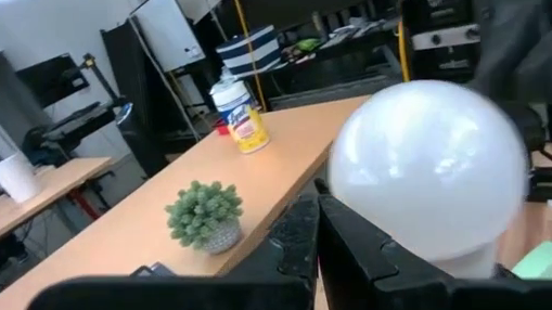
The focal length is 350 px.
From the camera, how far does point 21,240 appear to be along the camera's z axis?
9.331 feet

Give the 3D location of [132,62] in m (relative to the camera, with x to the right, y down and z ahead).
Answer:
(-1.502, -0.974, 3.688)

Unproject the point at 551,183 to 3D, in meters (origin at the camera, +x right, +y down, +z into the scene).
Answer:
(0.463, 0.048, 0.573)

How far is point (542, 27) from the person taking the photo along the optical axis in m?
0.127

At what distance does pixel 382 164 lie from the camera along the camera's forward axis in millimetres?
95

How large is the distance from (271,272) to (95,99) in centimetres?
366.4

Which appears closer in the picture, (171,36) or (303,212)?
(303,212)

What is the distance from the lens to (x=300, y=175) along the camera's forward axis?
0.869 m

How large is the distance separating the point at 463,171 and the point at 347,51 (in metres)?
2.118

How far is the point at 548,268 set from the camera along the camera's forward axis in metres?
0.434

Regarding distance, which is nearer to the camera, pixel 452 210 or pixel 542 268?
pixel 452 210

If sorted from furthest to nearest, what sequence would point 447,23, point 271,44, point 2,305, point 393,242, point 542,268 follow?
1. point 271,44
2. point 2,305
3. point 542,268
4. point 447,23
5. point 393,242

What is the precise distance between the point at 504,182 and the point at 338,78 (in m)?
3.106

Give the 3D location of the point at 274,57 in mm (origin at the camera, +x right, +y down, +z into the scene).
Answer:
(-7, -681, 2451)

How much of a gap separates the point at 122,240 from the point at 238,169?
1.227 feet

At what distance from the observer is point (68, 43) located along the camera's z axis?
12.803 ft

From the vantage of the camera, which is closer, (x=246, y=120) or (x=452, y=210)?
(x=452, y=210)

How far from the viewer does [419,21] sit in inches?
7.68

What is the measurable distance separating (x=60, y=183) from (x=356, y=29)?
2.069 meters

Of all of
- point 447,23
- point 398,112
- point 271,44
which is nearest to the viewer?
point 398,112

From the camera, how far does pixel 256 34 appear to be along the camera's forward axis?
236.9 cm

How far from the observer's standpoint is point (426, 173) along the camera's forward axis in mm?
89

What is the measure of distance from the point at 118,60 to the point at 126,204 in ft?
10.124
